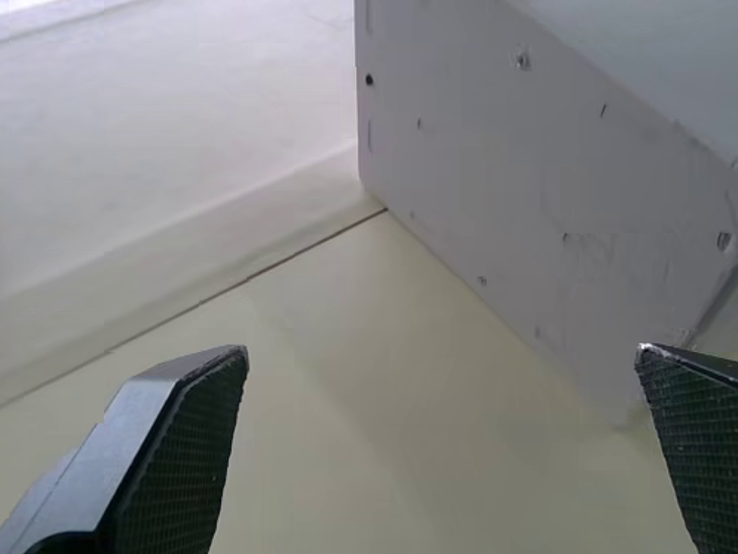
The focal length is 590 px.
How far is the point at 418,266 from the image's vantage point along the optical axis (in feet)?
0.949

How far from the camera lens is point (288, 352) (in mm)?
255

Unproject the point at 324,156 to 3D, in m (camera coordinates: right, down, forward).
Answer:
(-0.026, -0.071, 0.351)

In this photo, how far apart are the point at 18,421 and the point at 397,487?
0.155 metres

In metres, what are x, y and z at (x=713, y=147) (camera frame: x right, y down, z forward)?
(0.087, -0.033, 0.145)

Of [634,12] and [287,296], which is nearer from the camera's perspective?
[634,12]

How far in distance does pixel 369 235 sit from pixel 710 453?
9.32 inches

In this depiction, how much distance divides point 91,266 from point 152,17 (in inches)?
11.00

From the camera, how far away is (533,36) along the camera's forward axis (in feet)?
0.595

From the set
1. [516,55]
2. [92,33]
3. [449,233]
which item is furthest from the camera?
[92,33]

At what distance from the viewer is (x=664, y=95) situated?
161 millimetres

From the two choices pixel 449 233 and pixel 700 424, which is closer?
pixel 700 424

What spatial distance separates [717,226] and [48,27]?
50.5 centimetres

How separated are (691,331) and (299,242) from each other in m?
0.189

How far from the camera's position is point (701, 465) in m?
0.080

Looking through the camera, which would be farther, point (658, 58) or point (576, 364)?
point (576, 364)

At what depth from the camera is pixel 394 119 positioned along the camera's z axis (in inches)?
10.68

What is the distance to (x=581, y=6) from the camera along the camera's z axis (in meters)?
0.200

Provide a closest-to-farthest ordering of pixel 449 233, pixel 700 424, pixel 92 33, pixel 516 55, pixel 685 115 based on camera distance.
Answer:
pixel 700 424 → pixel 685 115 → pixel 516 55 → pixel 449 233 → pixel 92 33

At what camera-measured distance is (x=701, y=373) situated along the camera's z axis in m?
0.079

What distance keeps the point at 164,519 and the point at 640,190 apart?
6.04 inches

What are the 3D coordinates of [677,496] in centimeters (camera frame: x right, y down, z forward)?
(4.7, 3.4, 8.6)

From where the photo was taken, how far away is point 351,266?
29.0 centimetres
